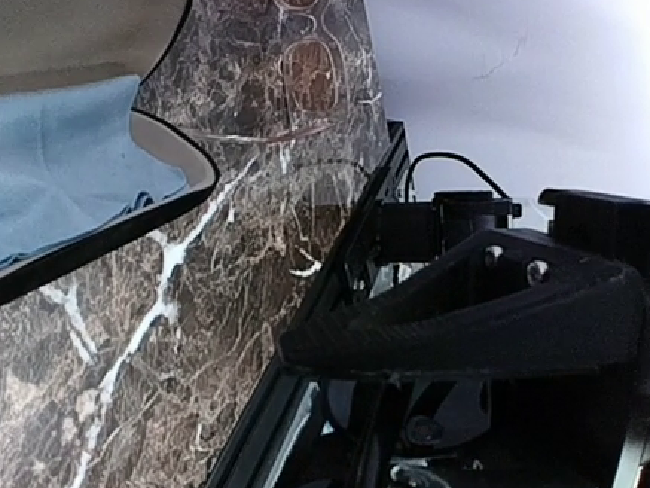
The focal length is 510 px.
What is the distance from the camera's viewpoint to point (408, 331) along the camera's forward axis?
0.100 m

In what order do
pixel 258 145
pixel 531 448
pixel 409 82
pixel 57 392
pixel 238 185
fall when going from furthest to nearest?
1. pixel 409 82
2. pixel 258 145
3. pixel 238 185
4. pixel 57 392
5. pixel 531 448

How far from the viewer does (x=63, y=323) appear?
0.176 m

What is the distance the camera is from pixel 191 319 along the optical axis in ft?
0.834

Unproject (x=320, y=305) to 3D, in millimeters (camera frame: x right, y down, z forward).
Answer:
(-4, 49, 408)

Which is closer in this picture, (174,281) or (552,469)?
(552,469)

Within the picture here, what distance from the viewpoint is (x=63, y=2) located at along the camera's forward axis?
0.135 meters

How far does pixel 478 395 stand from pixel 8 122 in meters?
0.162

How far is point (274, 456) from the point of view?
1.078ft

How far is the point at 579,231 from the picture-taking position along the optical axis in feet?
0.449

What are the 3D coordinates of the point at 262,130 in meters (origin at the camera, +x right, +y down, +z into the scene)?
(-0.041, -0.074, 0.326)

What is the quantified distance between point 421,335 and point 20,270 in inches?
3.70

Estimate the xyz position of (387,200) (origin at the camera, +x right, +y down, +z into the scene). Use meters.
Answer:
(0.069, -0.049, 0.563)

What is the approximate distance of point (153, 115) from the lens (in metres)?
0.205

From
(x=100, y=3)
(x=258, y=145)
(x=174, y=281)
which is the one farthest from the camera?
(x=258, y=145)

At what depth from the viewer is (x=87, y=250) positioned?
0.132 m

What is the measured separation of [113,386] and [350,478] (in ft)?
0.463

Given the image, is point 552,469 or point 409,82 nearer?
point 552,469

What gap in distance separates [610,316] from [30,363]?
0.595 ft

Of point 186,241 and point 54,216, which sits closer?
point 54,216

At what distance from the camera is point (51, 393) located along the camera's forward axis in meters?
0.168

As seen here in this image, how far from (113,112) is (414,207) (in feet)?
1.172

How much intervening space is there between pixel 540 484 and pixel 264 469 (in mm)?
246
